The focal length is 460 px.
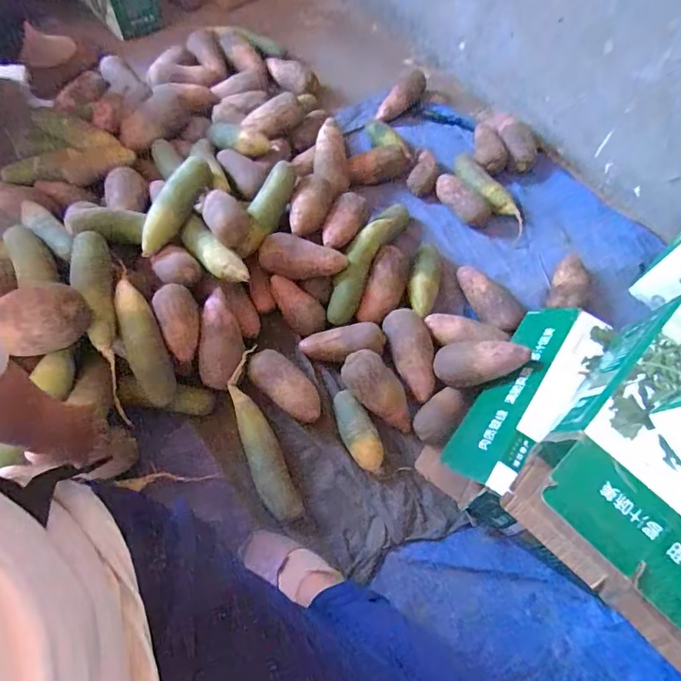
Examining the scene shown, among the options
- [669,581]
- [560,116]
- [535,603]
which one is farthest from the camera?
[560,116]

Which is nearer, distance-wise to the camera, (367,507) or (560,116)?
(367,507)

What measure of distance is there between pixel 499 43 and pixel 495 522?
3.472 feet

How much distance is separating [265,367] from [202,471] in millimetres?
192

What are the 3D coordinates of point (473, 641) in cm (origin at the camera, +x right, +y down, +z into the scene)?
(18.8, 42.7, 65.0)

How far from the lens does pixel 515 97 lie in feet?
3.62

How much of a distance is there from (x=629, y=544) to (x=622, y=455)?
92 millimetres

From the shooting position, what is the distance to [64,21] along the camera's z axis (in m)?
1.09

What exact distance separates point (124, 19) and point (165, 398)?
103.5 cm

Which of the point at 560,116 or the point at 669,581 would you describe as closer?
the point at 669,581

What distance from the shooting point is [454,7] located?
120.7cm

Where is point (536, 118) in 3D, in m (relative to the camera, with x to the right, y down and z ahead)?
(0.456, -0.516, 1.067)

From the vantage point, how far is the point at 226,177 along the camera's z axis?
0.90m

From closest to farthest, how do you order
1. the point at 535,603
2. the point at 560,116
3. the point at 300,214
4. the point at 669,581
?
the point at 669,581
the point at 535,603
the point at 300,214
the point at 560,116

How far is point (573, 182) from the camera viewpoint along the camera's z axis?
40.74 inches

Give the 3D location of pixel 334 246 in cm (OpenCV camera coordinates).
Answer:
(-1.1, -17.3, 84.0)

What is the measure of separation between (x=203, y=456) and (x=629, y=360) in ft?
2.02

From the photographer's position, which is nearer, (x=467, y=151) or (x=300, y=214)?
(x=300, y=214)

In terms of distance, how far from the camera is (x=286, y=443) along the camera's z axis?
765 millimetres

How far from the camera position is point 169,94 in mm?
940

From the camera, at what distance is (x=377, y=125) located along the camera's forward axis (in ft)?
3.45

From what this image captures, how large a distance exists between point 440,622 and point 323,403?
37.5 cm

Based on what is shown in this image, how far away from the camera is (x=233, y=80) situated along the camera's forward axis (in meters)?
1.07
